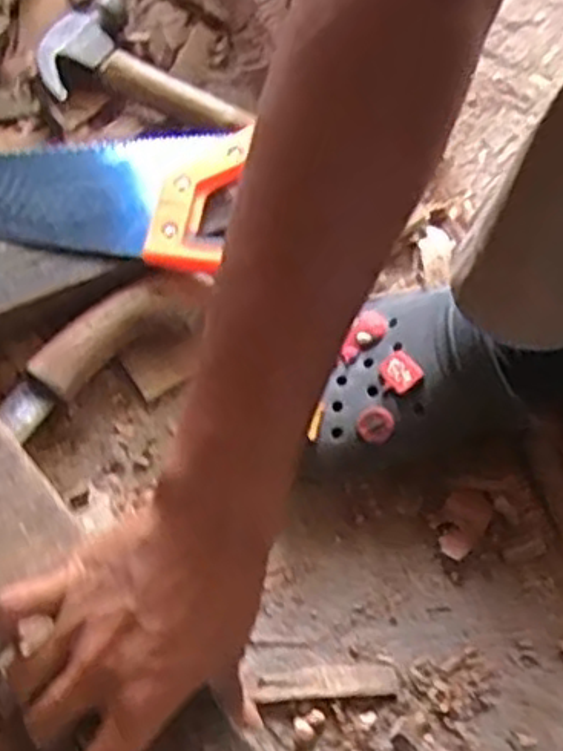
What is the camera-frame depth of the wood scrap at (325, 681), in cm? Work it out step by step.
Edge pixels: (252, 688), (400, 680)
Real size parallel to the image plane ≈ 8.7 cm
Size in the image = √((400 - 252)² + (688 - 680)²) = 148 px
Focal length ≈ 890 px
Distance = focal length × real size / size in the image = 890 × 8.7 / 148 = 52.3 cm
